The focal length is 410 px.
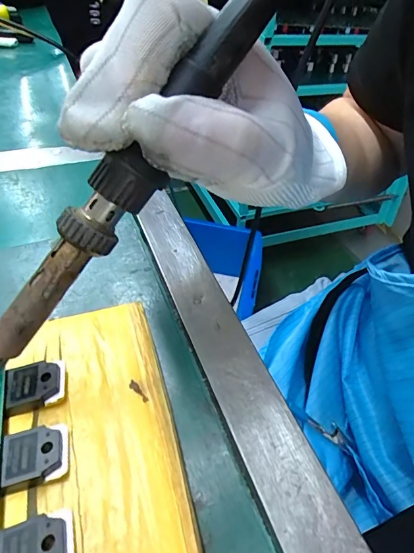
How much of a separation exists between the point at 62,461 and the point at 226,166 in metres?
0.103

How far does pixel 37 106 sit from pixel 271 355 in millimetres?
292

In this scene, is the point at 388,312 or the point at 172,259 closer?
the point at 172,259

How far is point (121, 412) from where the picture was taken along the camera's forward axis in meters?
0.152

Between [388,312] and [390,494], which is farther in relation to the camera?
[390,494]

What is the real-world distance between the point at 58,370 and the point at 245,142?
0.103 metres

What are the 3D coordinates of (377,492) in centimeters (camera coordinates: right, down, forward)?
(11.4, 14.0, 28.7)

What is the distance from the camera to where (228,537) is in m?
0.142

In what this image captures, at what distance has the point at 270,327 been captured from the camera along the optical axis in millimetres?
396

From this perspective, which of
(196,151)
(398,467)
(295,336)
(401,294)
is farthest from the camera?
(295,336)

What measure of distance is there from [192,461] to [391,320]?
5.96 inches

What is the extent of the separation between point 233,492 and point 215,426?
22 millimetres

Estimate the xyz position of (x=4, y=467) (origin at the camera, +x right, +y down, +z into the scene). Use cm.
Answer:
(-5.8, 5.4, 13.4)

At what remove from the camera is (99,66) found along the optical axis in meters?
0.112

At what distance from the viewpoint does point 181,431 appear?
0.534 feet

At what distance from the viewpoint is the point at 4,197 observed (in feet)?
0.859

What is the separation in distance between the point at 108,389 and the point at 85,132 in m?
0.091

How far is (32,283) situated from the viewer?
5.40 inches

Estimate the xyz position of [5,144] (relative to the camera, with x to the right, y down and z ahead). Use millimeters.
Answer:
(-146, -98, 298)

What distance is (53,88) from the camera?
1.265 feet

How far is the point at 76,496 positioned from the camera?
13.4cm

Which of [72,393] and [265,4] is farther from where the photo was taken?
[72,393]

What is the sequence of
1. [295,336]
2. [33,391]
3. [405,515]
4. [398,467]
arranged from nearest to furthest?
1. [33,391]
2. [405,515]
3. [398,467]
4. [295,336]
